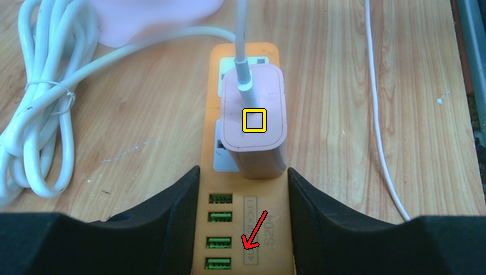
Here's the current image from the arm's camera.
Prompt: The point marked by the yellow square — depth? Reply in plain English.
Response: The camera is 3.9in from the point marked by the yellow square.

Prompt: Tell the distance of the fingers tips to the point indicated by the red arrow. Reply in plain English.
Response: 1.8in from the fingertips.

